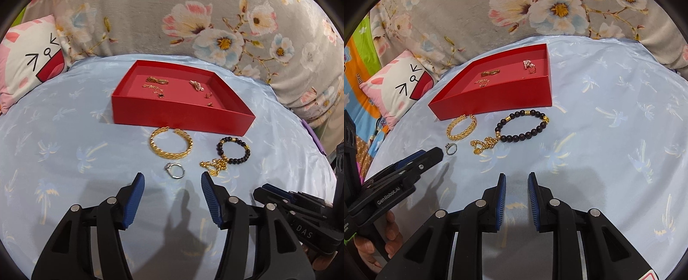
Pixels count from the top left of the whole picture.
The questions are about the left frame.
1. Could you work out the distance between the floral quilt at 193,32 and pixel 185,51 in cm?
9
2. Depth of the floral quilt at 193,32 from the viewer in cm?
39
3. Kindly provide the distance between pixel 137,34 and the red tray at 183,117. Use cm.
45
